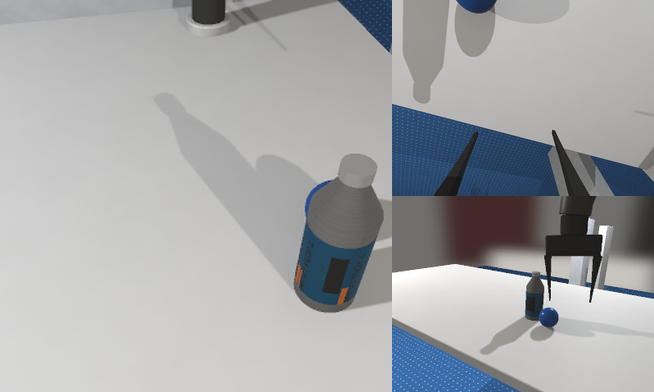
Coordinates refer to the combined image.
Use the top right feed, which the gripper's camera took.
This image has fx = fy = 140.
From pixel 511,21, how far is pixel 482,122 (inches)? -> 9.4
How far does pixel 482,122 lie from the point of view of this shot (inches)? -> 13.6
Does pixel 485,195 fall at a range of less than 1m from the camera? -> no
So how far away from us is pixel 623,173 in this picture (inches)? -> 78.9
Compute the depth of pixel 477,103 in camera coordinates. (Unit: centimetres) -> 32.1
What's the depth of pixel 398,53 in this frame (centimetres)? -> 26.1
